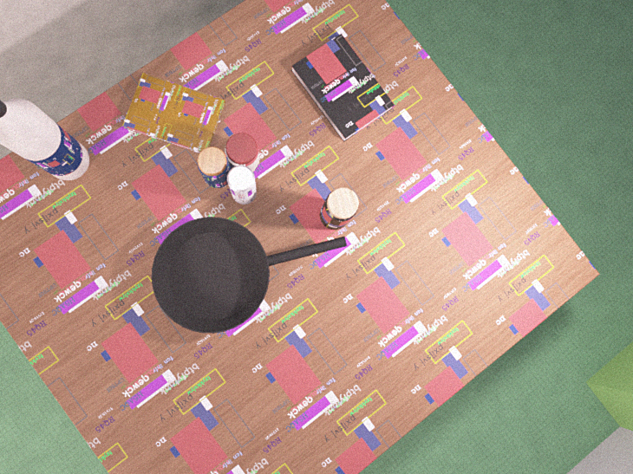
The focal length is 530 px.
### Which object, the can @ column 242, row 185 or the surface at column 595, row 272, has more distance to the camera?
the surface at column 595, row 272

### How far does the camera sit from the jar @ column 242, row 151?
1065 millimeters

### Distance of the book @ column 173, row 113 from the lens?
1146 millimeters

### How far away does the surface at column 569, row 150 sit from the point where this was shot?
1899 millimeters

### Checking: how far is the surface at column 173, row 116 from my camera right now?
1145 millimeters

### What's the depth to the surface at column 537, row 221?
1198 millimeters

